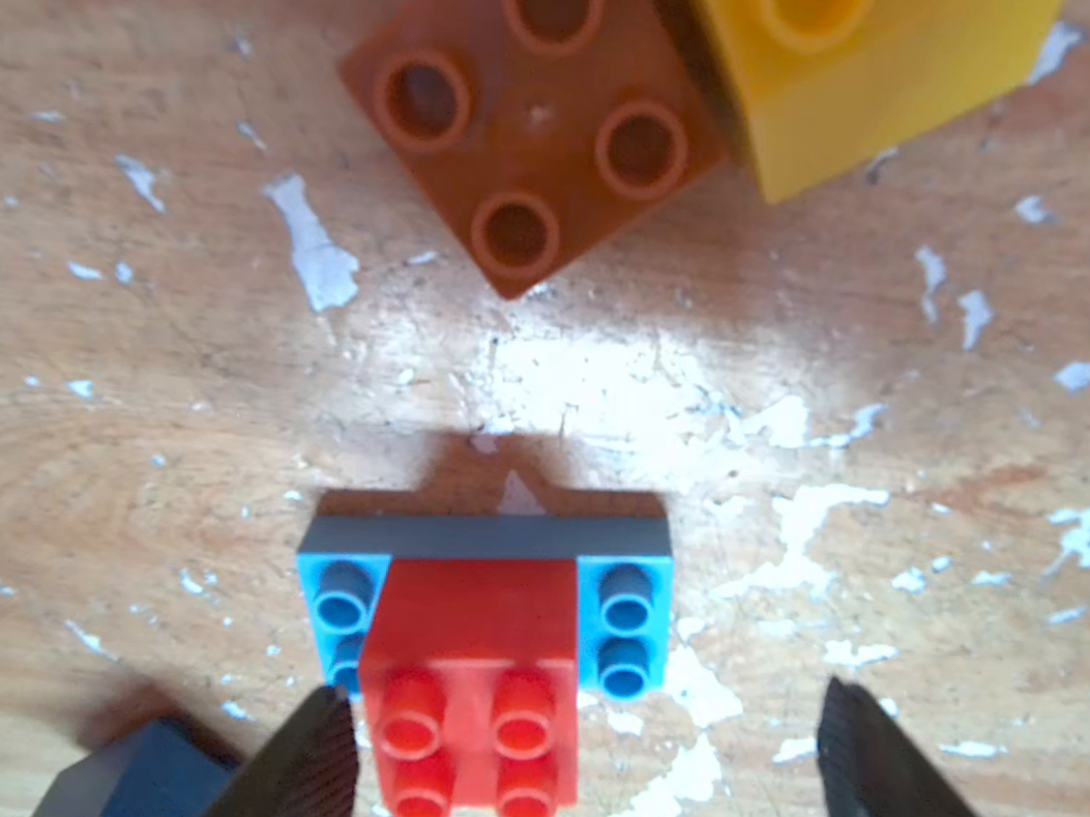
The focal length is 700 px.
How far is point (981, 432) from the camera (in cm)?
11.6
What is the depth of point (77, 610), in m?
0.14
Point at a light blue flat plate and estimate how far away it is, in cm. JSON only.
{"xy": [621, 626], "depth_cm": 11.7}
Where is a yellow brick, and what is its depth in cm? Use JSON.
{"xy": [896, 1], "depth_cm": 6.2}
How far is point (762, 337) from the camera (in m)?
0.11
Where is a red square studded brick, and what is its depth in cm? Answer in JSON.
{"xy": [471, 691], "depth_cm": 10.4}
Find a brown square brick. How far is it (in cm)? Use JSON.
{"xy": [531, 99], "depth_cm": 7.4}
